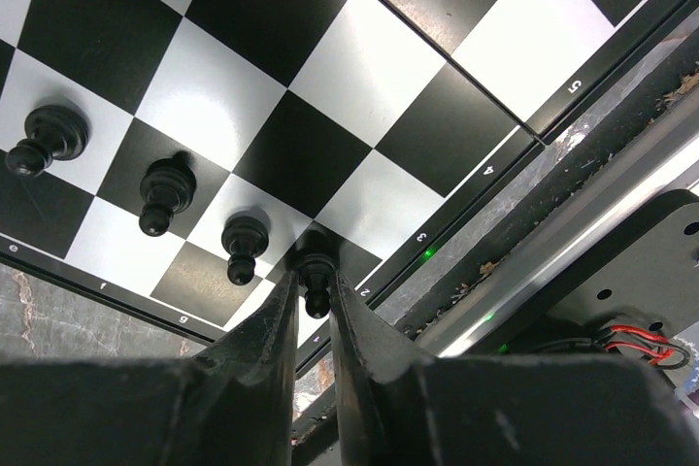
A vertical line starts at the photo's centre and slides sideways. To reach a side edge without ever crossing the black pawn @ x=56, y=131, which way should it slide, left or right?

Right.

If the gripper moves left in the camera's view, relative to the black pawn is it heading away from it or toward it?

Toward it.

